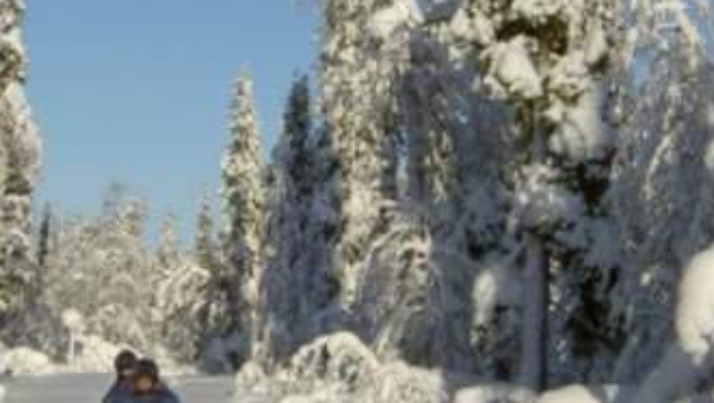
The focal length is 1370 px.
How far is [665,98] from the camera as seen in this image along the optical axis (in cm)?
1737

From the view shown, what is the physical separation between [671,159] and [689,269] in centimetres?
475

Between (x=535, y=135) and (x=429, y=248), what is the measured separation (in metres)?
4.52

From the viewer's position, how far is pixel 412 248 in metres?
23.7

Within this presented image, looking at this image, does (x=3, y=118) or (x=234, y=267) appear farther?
(x=234, y=267)

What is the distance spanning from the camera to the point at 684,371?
1294 cm

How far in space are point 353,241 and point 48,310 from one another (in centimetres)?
4718

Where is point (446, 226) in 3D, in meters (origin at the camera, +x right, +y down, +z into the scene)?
(1.49, 0.41, 23.46)

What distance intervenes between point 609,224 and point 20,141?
41.8ft

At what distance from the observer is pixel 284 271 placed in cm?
5798

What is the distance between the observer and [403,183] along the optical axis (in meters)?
24.5

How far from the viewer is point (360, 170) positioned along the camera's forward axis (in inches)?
1179

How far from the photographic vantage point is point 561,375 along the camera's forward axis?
24.8 m

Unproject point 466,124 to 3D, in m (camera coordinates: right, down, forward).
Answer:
(1.77, -1.26, 22.61)

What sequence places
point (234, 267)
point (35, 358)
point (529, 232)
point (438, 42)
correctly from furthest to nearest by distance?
1. point (234, 267)
2. point (35, 358)
3. point (438, 42)
4. point (529, 232)

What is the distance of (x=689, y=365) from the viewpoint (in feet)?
42.1

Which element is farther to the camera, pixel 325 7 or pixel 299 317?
pixel 299 317

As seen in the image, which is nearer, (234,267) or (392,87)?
(392,87)

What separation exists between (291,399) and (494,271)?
16.9ft

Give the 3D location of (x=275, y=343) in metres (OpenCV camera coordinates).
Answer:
(-2.98, 5.15, 50.33)

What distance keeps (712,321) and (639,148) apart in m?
5.15

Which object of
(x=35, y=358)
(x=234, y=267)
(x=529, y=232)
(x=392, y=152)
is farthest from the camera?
(x=234, y=267)

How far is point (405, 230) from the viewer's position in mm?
23598
